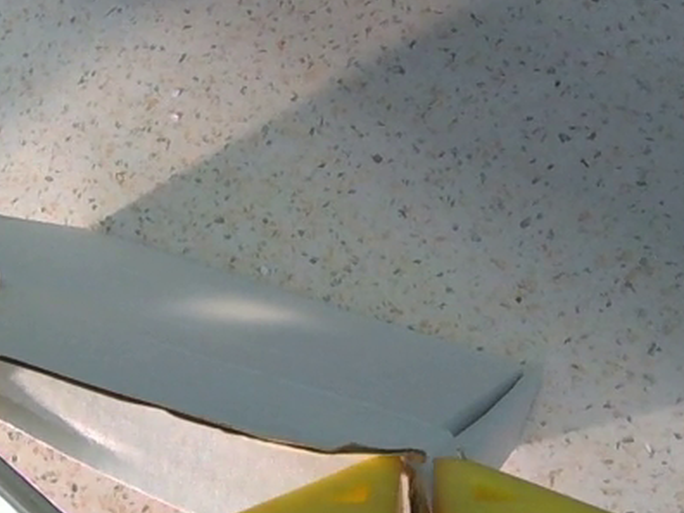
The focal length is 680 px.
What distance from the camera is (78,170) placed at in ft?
1.025

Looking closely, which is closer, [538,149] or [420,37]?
[538,149]

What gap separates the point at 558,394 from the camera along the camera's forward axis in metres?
0.227

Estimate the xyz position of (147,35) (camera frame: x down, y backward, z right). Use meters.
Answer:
(-0.100, -0.311, -0.087)

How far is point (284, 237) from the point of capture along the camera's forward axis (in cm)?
27.2

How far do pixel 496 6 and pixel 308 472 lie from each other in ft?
0.690

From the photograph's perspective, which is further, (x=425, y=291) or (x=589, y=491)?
(x=425, y=291)

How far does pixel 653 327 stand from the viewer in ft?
0.720

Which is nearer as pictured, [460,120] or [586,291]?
[586,291]

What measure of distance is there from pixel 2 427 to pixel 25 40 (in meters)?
0.180

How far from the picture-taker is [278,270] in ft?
0.889

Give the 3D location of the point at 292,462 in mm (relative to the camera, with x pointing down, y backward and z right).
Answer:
(31, -104, -7)

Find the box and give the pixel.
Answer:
(199,339)

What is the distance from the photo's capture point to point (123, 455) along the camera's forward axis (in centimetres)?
12.6

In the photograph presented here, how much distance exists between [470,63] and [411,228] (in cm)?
6.8

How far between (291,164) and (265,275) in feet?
0.150

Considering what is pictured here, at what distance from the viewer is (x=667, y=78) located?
0.752ft

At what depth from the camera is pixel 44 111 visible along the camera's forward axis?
325 mm
